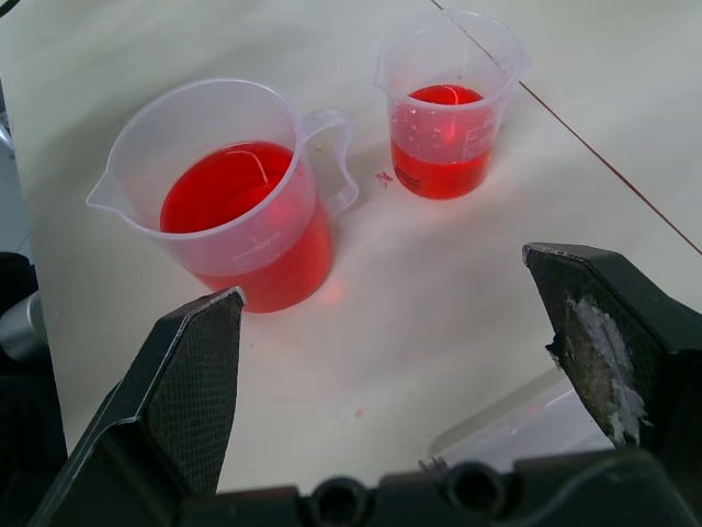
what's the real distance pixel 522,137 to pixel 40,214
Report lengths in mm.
about 348 millimetres
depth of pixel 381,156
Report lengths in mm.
about 295 millimetres
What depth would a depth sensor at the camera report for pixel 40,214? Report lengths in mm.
about 318 millimetres
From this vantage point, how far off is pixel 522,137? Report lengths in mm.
about 283 millimetres
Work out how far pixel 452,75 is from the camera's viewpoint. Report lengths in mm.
about 293 millimetres
